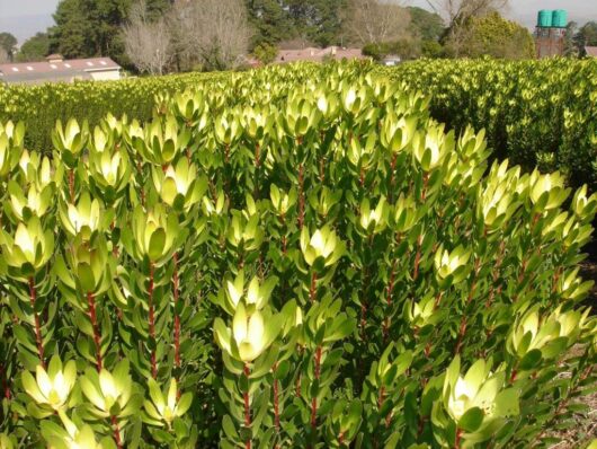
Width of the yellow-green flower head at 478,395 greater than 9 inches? No
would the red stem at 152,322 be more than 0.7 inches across No
